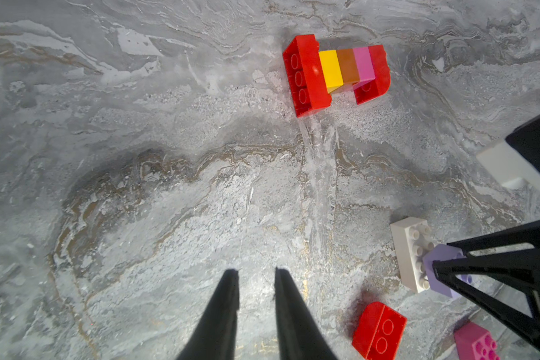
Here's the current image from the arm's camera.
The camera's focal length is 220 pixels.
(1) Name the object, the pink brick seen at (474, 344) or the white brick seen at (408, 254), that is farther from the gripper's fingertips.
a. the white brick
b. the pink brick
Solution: b
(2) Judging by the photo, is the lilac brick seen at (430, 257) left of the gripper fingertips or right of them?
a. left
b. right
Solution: b
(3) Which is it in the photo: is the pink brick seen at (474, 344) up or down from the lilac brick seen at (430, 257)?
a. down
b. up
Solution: a
